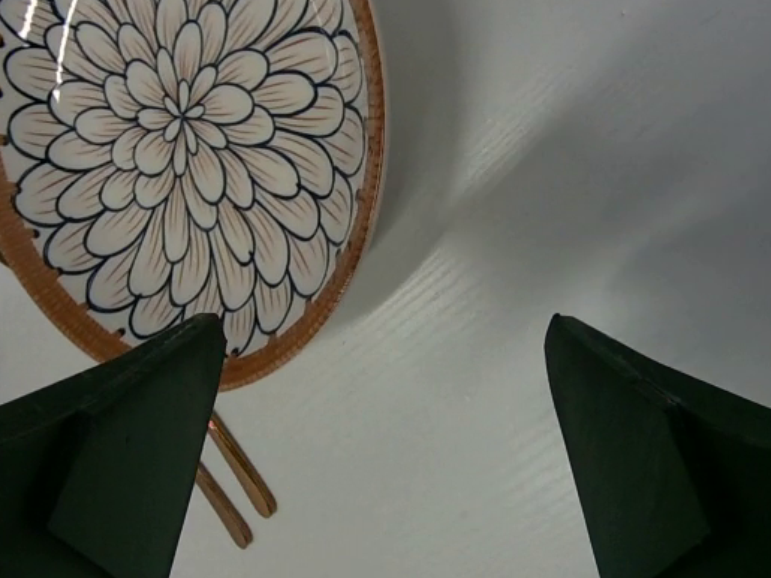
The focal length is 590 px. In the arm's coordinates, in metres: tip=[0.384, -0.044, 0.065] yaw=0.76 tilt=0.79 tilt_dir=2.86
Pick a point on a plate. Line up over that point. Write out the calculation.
Plate: pixel (168, 75)
Spot straight below the gripper: (460, 276)
Offset right in the picture ≈ -0.116 m
Offset up in the picture ≈ 0.070 m
Picture right, in the arm's axes = (cos(yaw), sin(yaw)) = (cos(0.76), sin(0.76)) = (0.725, 0.689)
Picture up, in the arm's axes = (-sin(yaw), cos(yaw)) = (-0.689, 0.725)
Move = offset right × picture right + offset up × picture up = -0.116 × (0.725, 0.689) + 0.070 × (-0.689, 0.725) = (-0.132, -0.029) m
New position = tip + move = (0.384, -0.044) + (-0.132, -0.029) = (0.252, -0.073) m
Distance to move = √((-0.132)² + (-0.029)²) = 0.135 m
Already lined up (within 0.02 m)? 0.135 ≥ 0.02, so no
